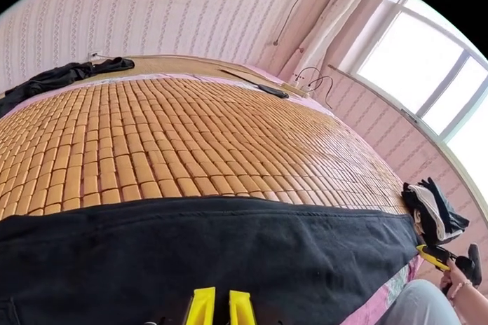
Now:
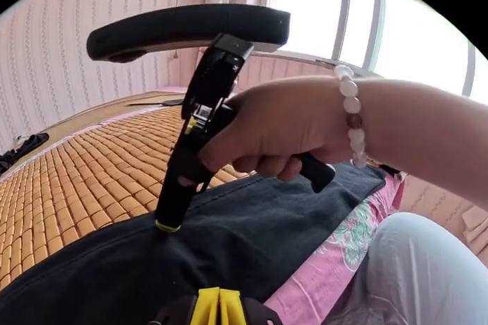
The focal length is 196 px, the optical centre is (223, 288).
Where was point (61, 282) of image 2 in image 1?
[222, 231]
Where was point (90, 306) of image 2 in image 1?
[257, 267]
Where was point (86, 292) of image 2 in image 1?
[252, 253]
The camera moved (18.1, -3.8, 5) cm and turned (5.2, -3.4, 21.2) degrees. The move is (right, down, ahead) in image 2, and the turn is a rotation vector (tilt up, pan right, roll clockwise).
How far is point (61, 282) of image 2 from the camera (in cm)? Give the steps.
Same point in image 1: (222, 231)
Lens distortion: too large to triangulate
Estimated depth: about 18.4 cm
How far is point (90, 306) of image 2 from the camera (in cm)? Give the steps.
Same point in image 1: (257, 267)
Lens distortion: too large to triangulate
Estimated depth: about 17.4 cm
